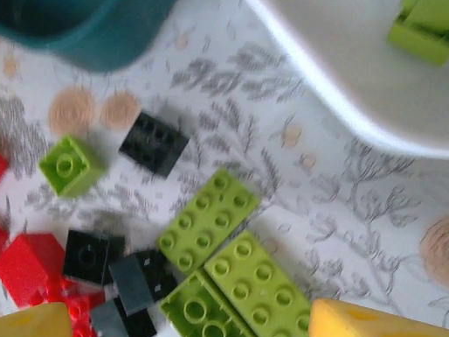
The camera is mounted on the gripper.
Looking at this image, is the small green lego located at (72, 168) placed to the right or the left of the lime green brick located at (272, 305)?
left
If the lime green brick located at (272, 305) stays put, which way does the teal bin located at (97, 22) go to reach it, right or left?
right
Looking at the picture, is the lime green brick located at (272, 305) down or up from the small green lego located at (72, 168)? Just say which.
down
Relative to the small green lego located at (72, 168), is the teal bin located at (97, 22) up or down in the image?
up
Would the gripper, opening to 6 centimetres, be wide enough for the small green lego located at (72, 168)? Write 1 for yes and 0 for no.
1
